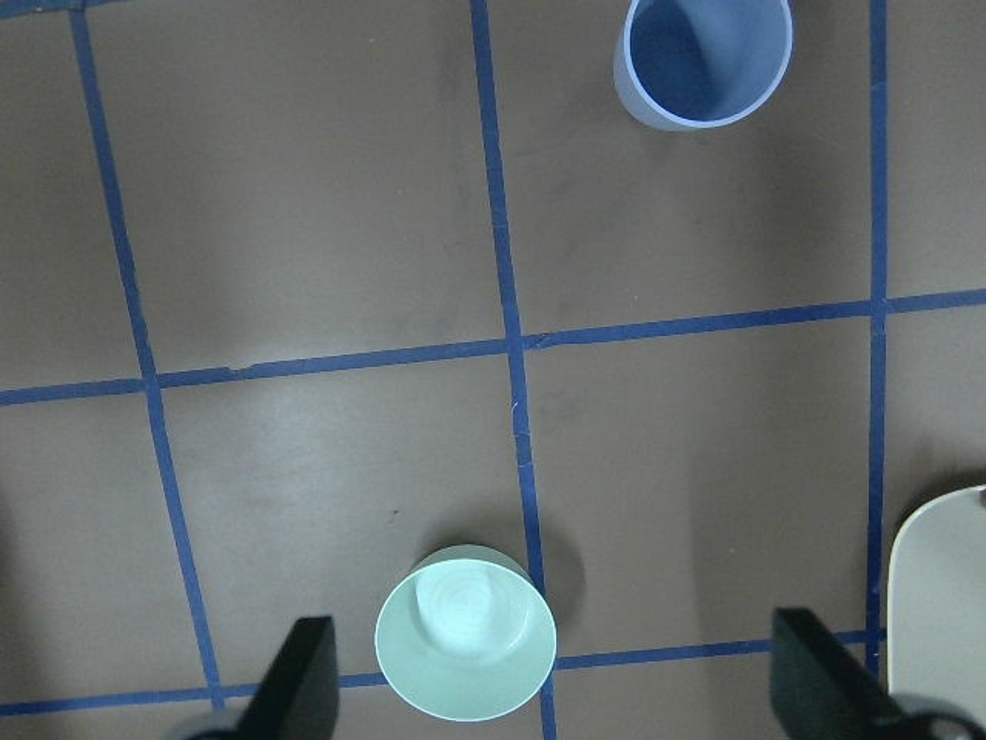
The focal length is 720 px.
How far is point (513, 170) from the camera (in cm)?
44.1
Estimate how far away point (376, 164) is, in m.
0.441
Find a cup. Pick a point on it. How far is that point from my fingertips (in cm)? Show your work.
Where the fingertips would meet: at (548, 628), depth ≈ 16.0 cm
Cup: at (467, 640), depth ≈ 50.9 cm
Ahead = object depth − fingertip depth = 50.9 − 16.0 = 34.9 cm
Right of the fingertips ≈ -3.2 cm
Down from the fingertips ≈ 13.4 cm
Total distance = √(ahead² + right² + down²) = √(34.9² + (-3.2)² + 13.4²) = 37.5 cm
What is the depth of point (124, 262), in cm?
45.6
